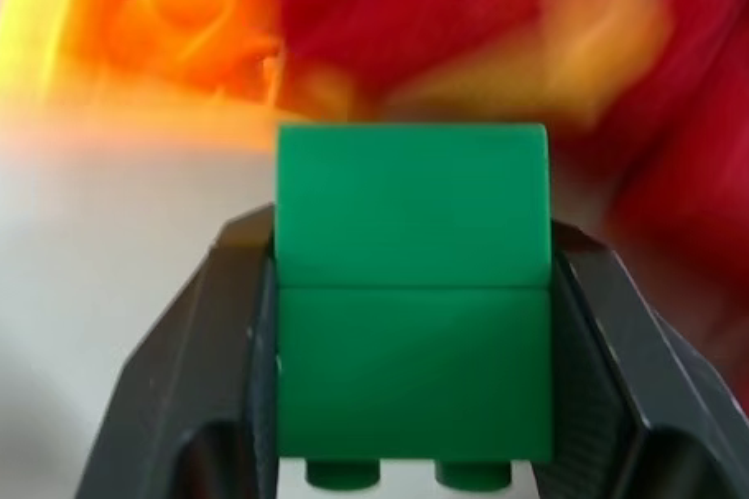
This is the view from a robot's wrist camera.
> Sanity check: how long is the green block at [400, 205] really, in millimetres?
Around 33 mm
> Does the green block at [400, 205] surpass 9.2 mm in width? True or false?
True
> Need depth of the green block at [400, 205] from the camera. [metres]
Around 0.078 m
